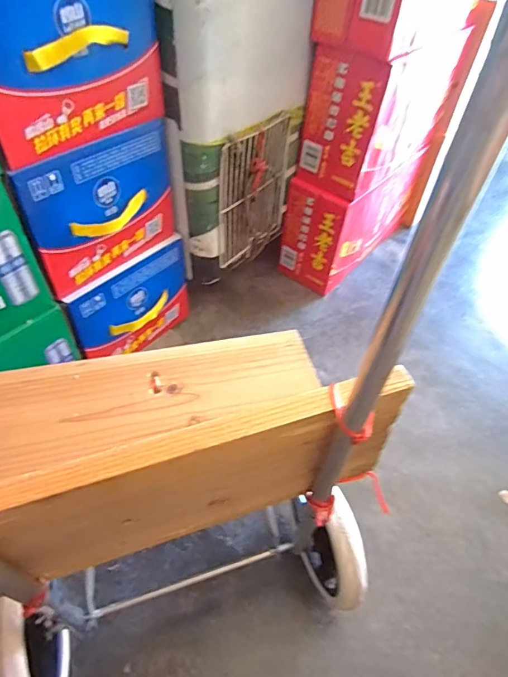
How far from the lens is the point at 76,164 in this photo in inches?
18.69

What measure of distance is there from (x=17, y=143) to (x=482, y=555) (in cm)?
69.6

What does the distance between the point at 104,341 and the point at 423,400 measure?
1.675ft

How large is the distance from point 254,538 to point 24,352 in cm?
37.2

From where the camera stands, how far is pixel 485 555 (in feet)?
1.764

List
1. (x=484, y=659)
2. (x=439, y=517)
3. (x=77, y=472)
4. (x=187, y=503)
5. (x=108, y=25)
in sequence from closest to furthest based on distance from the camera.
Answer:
(x=77, y=472) < (x=187, y=503) < (x=108, y=25) < (x=484, y=659) < (x=439, y=517)

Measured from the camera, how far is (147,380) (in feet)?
1.486

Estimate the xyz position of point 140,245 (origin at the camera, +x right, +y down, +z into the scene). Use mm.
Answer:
(-162, -133, 615)

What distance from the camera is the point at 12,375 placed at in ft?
1.467

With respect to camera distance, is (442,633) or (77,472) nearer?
(77,472)

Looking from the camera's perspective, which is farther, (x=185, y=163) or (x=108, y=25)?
(x=185, y=163)

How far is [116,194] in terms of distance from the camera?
1.757ft

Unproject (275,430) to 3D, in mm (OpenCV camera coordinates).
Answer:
(13, 57, 267)

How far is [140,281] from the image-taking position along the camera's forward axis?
63.7cm

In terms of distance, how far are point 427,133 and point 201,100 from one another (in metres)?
0.535

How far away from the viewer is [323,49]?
2.002 ft

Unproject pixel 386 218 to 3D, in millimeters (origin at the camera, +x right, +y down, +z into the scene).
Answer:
(278, -253, 909)

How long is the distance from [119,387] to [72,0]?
35.9 cm

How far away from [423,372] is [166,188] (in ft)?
1.683

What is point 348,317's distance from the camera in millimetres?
828

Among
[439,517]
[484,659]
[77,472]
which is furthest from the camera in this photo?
[439,517]

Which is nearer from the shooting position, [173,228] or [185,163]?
[185,163]

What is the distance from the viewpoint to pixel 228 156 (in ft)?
1.928
